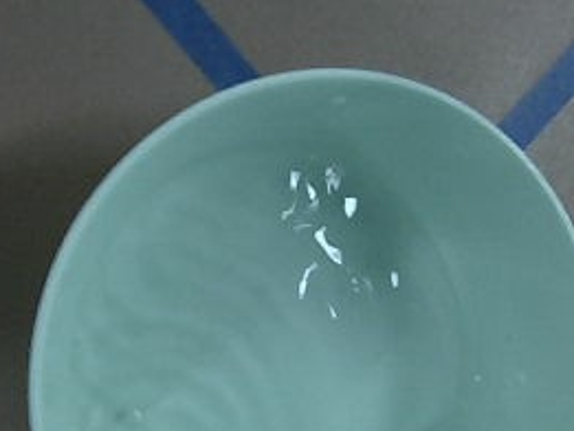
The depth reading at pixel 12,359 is 0.22 m.
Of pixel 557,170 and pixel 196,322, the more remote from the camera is pixel 557,170.
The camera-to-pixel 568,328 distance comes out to 0.22 m.
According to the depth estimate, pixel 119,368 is 0.22 m from the camera.
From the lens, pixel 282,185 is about 0.23 m away.
